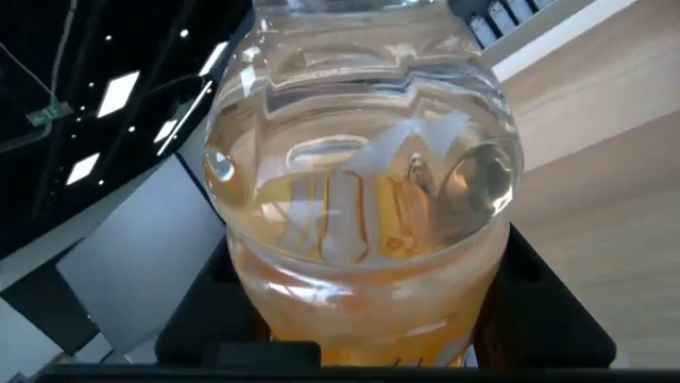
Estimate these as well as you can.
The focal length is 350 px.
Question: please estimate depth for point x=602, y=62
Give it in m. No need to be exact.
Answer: 0.41 m

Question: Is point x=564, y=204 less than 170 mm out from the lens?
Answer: nope

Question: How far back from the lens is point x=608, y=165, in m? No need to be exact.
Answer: 0.40 m

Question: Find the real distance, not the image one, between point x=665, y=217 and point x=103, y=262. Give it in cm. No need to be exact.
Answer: 114 cm

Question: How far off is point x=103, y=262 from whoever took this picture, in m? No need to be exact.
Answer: 0.95 m

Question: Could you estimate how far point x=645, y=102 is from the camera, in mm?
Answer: 414 mm

